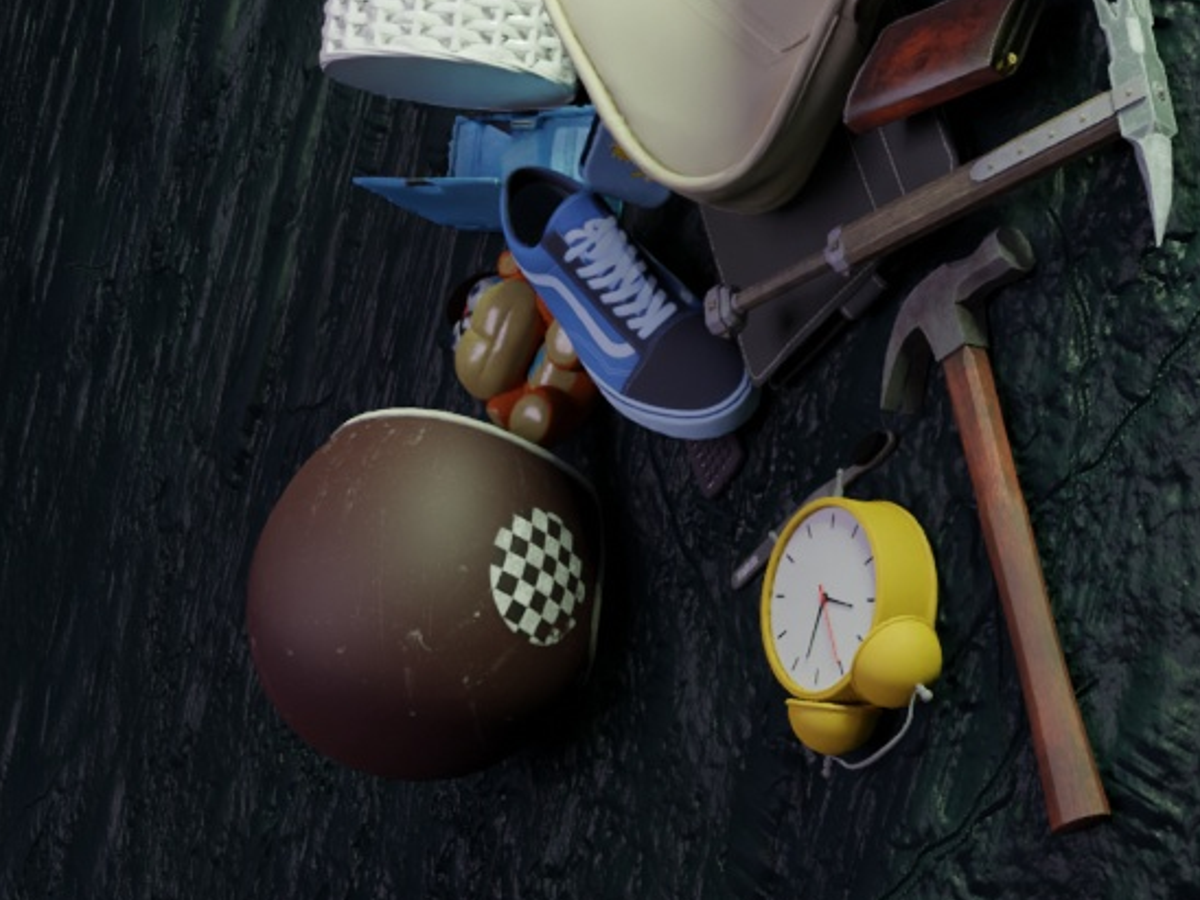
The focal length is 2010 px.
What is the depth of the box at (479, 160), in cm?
146.0
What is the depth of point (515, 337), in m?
1.345
